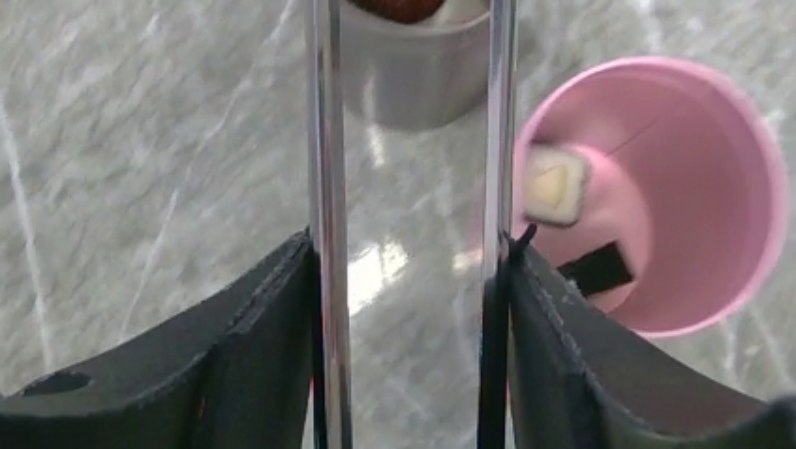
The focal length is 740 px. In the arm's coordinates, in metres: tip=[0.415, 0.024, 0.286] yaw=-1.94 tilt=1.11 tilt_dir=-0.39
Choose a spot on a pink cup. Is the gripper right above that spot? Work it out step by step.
Pink cup: pixel (689, 175)
Spot straight below the gripper: (416, 308)
Offset right in the picture ≈ 0.128 m
Offset up in the picture ≈ 0.059 m
Picture right, in the arm's axes = (cos(yaw), sin(yaw)) = (cos(-1.94), sin(-1.94)) = (-0.361, -0.933)
Picture up, in the arm's axes = (-sin(yaw), cos(yaw)) = (0.933, -0.361)
Move = offset right * picture right + offset up * picture up = 0.128 * (-0.361, -0.933) + 0.059 * (0.933, -0.361) = (0.009, -0.141) m
Target = tip + move = (0.415, 0.024) + (0.009, -0.141) = (0.424, -0.117) m
Distance to move = sqrt(0.009^2 + (-0.141)^2) = 0.141 m
Lined up (within 0.02 m)? 0.141 >= 0.02, so no
